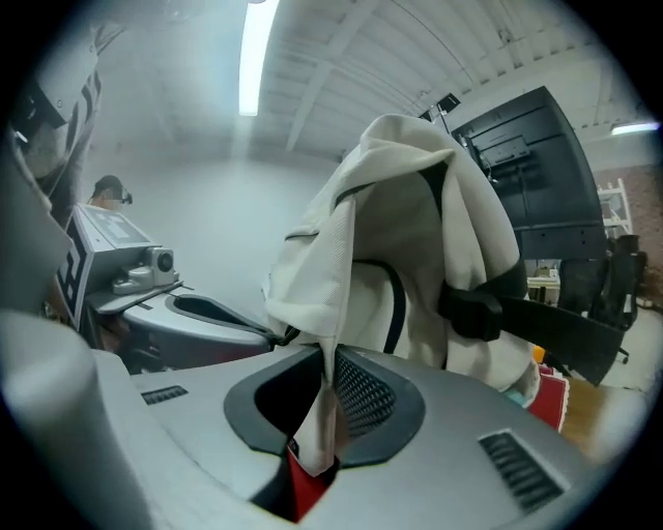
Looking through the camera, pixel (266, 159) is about 211 cm away.
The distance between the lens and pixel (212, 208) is 182 cm.
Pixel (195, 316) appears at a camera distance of 9 cm.
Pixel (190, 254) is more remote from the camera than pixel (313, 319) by 160 cm.
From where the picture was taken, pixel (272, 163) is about 216 cm away.
